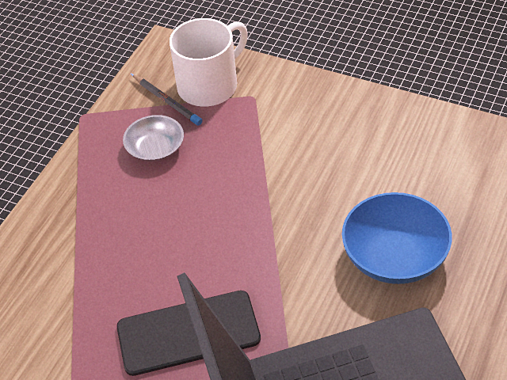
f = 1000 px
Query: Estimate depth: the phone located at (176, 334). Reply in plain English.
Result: The phone located at (176, 334) has a depth from the camera of 1.1 m.
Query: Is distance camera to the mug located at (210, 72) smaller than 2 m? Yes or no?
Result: yes
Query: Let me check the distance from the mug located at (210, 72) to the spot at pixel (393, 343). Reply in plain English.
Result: The distance separating the mug located at (210, 72) and the spot at pixel (393, 343) is roughly 0.4 m.
